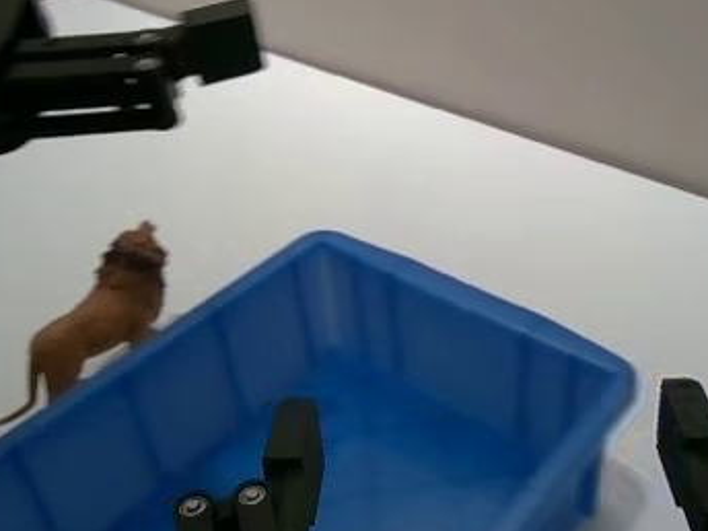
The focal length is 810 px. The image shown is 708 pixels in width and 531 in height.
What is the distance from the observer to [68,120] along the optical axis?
0.209 metres

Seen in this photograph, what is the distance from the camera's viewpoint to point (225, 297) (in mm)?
376

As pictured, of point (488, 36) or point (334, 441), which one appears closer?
point (334, 441)

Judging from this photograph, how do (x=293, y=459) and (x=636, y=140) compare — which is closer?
(x=293, y=459)

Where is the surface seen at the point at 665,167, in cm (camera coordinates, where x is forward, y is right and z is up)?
(54.5, 21.9, 6.8)

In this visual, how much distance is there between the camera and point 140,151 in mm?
653

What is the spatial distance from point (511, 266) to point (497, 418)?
0.452 ft

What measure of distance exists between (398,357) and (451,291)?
0.060 m

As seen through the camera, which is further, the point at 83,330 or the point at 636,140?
the point at 636,140

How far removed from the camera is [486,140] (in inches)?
24.10

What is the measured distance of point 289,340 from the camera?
412 mm

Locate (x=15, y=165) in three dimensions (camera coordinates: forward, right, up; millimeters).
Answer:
(653, -256, 78)

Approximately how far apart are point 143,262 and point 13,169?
27.7cm

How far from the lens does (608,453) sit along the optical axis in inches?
14.68

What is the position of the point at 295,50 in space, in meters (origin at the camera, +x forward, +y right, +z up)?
(0.767, -0.054, 0.203)

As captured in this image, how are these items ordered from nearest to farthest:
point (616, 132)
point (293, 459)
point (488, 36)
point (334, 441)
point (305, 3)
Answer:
1. point (293, 459)
2. point (334, 441)
3. point (616, 132)
4. point (488, 36)
5. point (305, 3)

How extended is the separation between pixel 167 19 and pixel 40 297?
18.32 inches

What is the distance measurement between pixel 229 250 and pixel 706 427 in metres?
0.419

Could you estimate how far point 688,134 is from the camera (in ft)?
1.704

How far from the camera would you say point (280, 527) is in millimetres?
143

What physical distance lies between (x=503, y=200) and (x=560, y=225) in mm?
47

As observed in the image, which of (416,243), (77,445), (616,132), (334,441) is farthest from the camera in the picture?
(616,132)

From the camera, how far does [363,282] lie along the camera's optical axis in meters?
0.398
